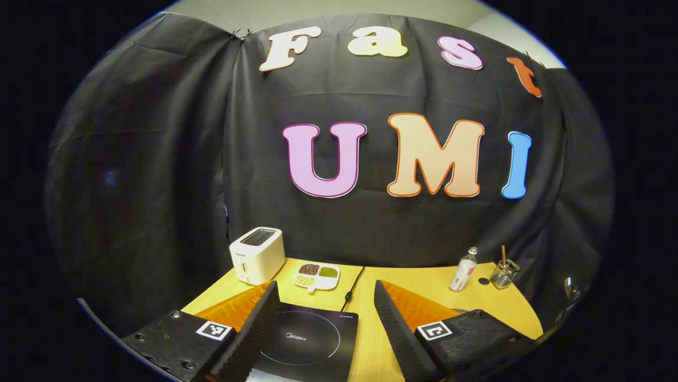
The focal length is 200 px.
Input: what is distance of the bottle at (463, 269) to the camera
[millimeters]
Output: 463 millimeters
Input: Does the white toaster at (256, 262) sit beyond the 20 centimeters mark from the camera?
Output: yes
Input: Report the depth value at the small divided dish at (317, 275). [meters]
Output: 0.576 meters
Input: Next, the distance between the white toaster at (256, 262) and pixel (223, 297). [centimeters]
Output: 18.2 centimeters
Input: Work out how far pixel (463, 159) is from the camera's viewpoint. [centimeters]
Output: 54.1 centimeters
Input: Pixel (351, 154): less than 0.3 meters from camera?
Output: no
